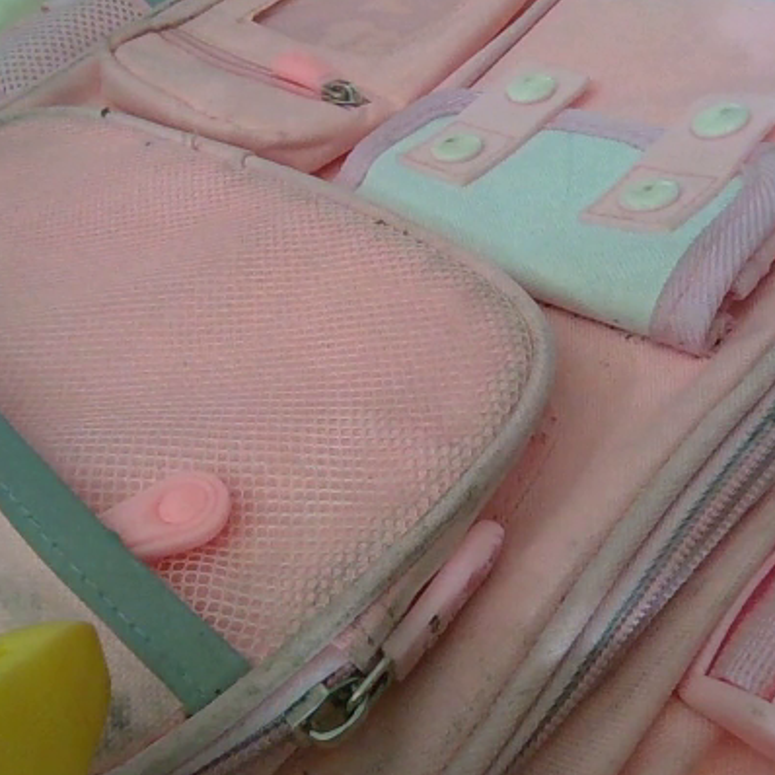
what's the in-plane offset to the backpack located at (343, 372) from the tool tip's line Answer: left by 2.6 centimetres, then up by 1.1 centimetres
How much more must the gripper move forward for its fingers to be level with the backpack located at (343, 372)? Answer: around 6.1 centimetres
